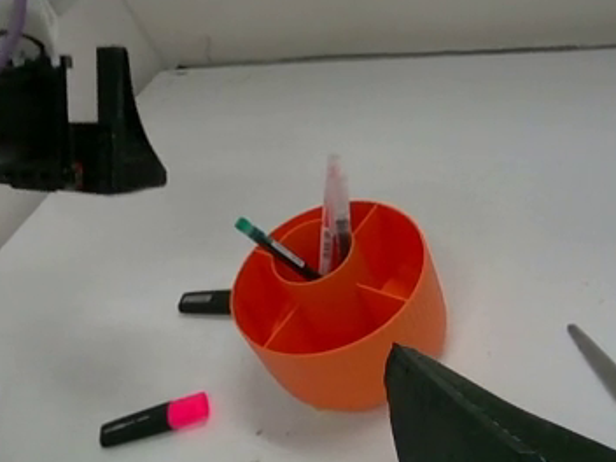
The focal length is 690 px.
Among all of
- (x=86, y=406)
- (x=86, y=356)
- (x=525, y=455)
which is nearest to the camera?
(x=525, y=455)

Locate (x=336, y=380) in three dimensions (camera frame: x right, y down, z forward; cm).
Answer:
(1.9, 10.4, 48.2)

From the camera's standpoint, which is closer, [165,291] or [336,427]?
[336,427]

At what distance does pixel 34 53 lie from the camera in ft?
1.42

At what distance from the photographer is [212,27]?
101.3 centimetres

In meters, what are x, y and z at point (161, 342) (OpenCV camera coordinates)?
(-0.142, 0.108, 0.656)

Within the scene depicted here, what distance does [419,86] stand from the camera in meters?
0.80

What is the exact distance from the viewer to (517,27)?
785 mm

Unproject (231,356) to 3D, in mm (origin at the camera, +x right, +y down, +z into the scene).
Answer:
(-68, 112, 610)

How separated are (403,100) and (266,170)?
0.17 meters

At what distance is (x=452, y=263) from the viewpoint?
602 millimetres

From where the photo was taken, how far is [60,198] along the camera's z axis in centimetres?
93.1

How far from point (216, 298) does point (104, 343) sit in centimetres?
13.4

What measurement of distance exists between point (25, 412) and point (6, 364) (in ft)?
0.28

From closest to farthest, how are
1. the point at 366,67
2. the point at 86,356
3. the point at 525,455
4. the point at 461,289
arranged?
1. the point at 525,455
2. the point at 461,289
3. the point at 86,356
4. the point at 366,67

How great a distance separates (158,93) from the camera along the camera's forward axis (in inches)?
41.06

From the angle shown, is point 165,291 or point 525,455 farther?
point 165,291

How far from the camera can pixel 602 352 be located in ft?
1.63

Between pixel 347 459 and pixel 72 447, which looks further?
pixel 72 447

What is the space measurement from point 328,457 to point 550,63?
18.51 inches

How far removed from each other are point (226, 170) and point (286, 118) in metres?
0.10

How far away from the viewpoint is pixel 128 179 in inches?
18.79

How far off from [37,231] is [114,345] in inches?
11.58
